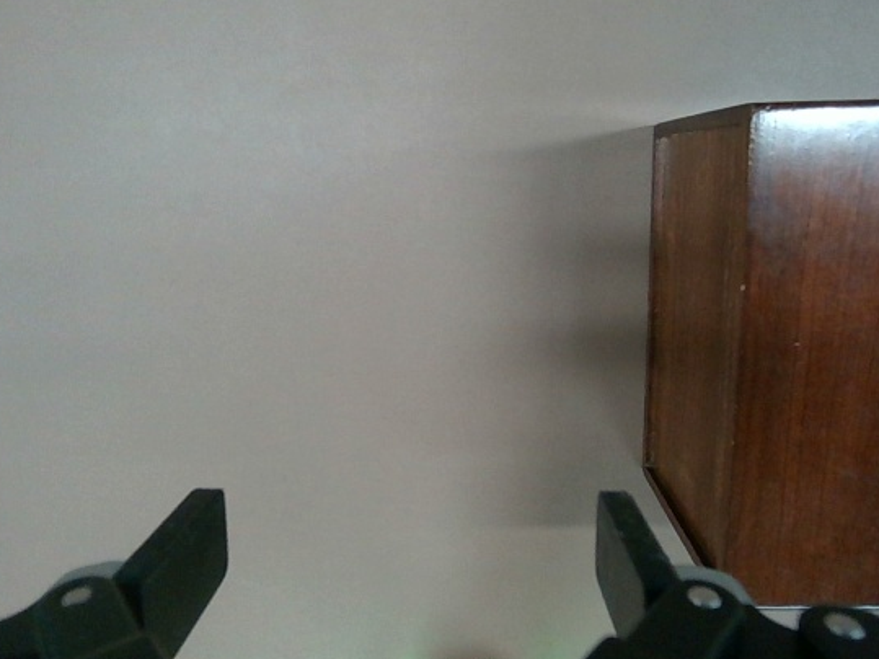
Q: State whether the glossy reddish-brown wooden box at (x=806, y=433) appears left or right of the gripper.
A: right
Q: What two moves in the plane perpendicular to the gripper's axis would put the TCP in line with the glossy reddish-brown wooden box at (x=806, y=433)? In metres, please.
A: right: 0.243 m; down: 0.056 m
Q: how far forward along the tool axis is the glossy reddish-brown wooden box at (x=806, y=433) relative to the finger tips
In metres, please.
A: around 0.243 m
